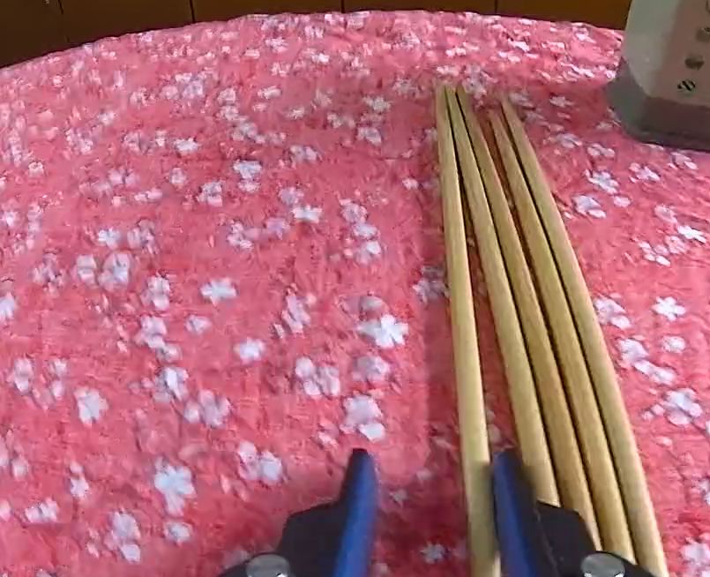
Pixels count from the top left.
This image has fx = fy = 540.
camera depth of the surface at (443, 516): 12 cm.
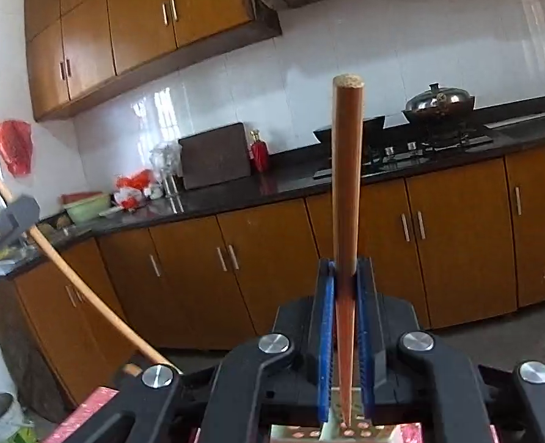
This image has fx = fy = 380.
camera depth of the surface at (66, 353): 155 cm.
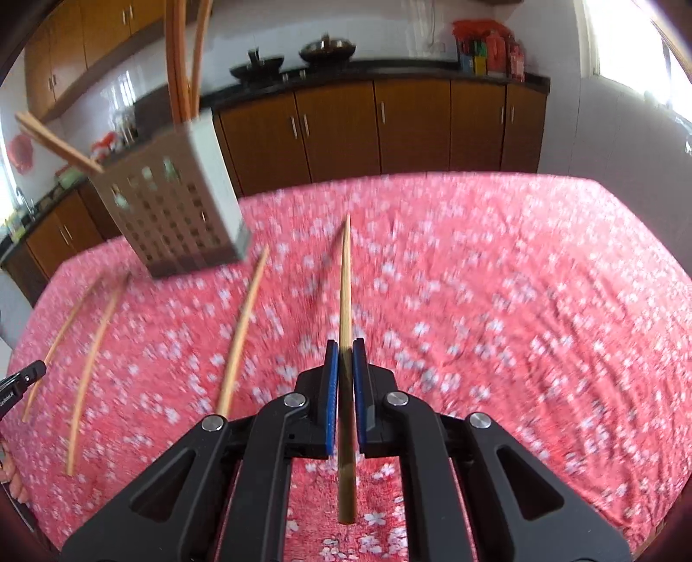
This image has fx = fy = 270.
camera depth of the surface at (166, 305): 22 cm.
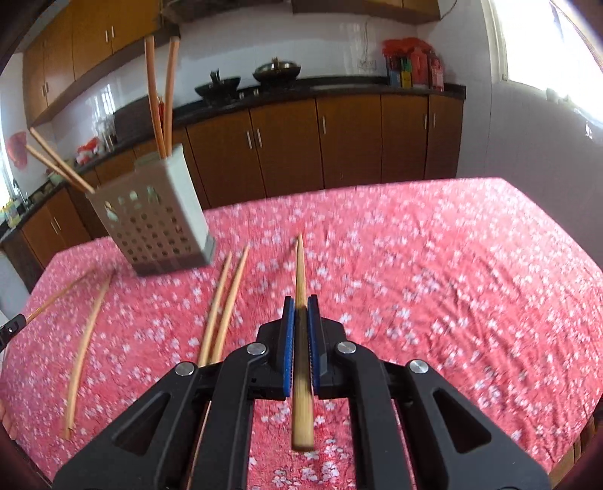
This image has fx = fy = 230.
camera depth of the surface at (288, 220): 35 cm.
